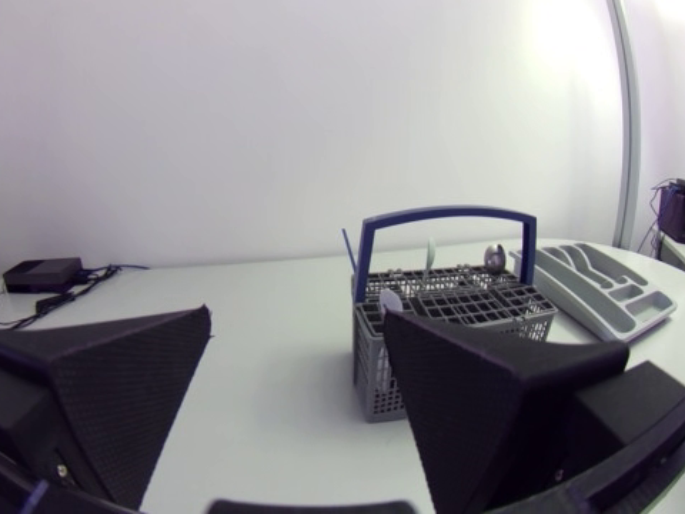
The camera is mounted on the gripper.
[request] Quick one: the surface at [240, 487] or the surface at [316, 270], which is farther out from the camera?
[reply] surface at [316, 270]
[request] The surface at [236, 360] and the surface at [324, 374]: distance (metres)?
[reply] 0.128
[request] How far back from the lens is the surface at [236, 360] (metres)?
[reply] 0.423
